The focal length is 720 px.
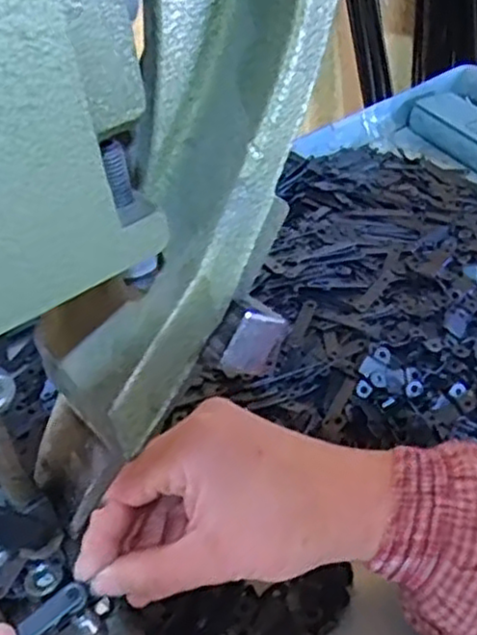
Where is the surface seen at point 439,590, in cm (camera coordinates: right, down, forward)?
(8.3, 11.2, 29.2)

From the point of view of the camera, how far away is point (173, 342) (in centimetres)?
21.9

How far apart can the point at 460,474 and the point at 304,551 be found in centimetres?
7.2

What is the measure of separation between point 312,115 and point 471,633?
1485 mm

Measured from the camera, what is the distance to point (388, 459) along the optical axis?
31.3cm

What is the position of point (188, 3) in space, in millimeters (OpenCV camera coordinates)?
(-14, -86, 195)

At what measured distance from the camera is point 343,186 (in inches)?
23.97

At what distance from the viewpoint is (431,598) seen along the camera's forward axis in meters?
0.297

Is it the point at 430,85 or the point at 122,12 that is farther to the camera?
the point at 430,85

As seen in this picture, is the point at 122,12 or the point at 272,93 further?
the point at 272,93

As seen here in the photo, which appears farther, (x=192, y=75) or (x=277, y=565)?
(x=277, y=565)

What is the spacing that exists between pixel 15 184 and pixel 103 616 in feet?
0.812

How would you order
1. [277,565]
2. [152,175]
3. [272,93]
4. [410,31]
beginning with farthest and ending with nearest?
[410,31] > [277,565] > [152,175] > [272,93]

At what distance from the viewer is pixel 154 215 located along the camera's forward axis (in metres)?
0.189

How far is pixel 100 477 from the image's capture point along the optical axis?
0.851 feet

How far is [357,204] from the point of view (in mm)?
586

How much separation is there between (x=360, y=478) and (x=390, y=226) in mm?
301

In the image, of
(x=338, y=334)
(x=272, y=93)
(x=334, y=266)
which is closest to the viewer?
(x=272, y=93)

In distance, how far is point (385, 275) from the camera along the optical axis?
51.2cm

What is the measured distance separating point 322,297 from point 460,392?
0.121 metres

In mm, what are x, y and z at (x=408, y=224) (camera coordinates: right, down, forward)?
(137, -75, 563)

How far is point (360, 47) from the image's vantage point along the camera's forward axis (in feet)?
4.792

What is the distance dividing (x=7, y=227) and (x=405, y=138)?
0.589 metres
